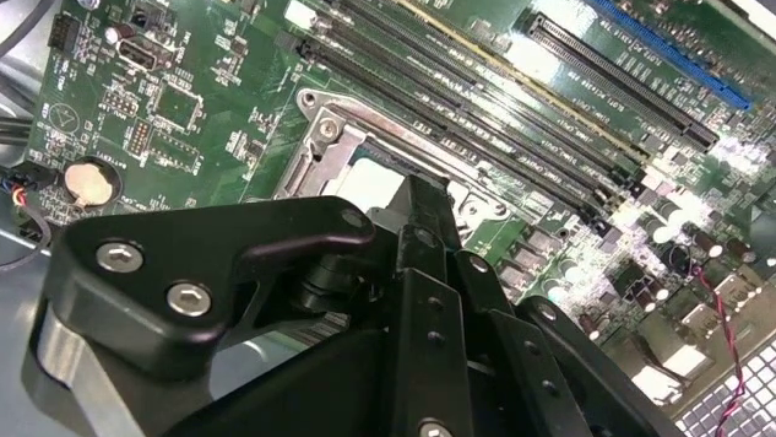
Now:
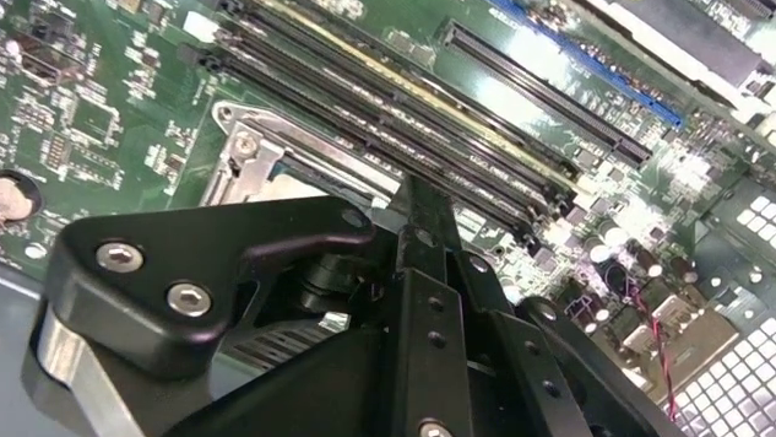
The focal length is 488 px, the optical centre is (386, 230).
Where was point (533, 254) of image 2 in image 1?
[603, 235]
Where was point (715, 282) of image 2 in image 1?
[771, 262]
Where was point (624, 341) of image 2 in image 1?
[683, 320]
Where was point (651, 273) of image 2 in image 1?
[712, 253]
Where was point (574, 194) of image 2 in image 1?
[641, 177]
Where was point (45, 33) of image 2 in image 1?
[145, 21]
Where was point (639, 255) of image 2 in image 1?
[697, 237]
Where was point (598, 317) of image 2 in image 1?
[658, 296]
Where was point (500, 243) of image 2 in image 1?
[565, 226]
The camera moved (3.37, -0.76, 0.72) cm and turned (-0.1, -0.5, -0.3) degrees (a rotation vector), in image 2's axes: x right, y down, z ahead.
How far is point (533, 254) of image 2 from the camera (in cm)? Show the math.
In image 1: (603, 235)
Lens distortion: small
Without the rotation = (603, 235) rotated by (0.1, 0.5, 0.3) degrees = (608, 235)
Disparity in x = 608 - 533 = 75 px
Pixels from centre = 608 - 386 = 222 px
Depth = (focal length * move right - pixels from centre * move ahead) / disparity = (488 * 3.37 - 222 * 0.72) / 75 = (1644.56 - 159.84) / 75 = 1484.72 / 75 = 19.8 cm
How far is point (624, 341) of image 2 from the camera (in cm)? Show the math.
In image 1: (683, 320)
Lens distortion: small
Without the rotation = (683, 320) rotated by (0.1, 0.5, 0.3) degrees = (688, 321)
Disparity in x = 688 - 624 = 64 px
Pixels from centre = 688 - 386 = 302 px
Depth = (focal length * move right - pixels from centre * move ahead) / disparity = (488 * 3.37 - 302 * 0.72) / 64 = (1644.56 - 217.44) / 64 = 1427.12 / 64 = 22.3 cm
